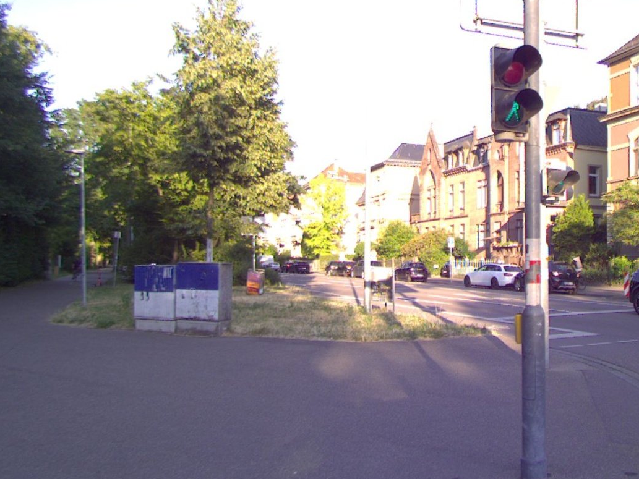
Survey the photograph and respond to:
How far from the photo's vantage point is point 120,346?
1068cm

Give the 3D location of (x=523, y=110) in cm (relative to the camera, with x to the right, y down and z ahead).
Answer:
(134, -83, 392)

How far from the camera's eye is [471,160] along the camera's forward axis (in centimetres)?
5914

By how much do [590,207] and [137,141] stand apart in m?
29.4

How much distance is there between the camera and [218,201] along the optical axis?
21.6 metres

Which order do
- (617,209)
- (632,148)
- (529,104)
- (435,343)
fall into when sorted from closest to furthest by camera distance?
(529,104)
(435,343)
(617,209)
(632,148)

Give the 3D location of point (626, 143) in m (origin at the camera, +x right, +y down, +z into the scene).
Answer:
(19.36, -5.91, 36.38)

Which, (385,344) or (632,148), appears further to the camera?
(632,148)

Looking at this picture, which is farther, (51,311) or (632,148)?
(632,148)

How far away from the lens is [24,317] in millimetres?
16495

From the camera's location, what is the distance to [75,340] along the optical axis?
11.7 m

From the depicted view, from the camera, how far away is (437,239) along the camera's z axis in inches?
2293

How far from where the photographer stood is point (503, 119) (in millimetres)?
3838

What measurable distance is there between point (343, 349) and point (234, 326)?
3357 mm

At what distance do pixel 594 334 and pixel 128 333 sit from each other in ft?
30.2

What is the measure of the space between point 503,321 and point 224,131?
10.9 meters

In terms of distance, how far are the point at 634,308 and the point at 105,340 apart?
1404 cm

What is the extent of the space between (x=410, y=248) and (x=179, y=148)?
39.1m

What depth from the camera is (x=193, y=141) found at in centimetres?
2135

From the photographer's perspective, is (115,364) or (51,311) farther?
(51,311)

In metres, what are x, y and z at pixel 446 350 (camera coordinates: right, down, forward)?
(2.02, 1.70, 9.54)

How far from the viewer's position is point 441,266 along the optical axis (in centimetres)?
5437

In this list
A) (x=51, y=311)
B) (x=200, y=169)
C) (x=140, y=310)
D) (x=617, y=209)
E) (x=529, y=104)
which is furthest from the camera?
(x=617, y=209)
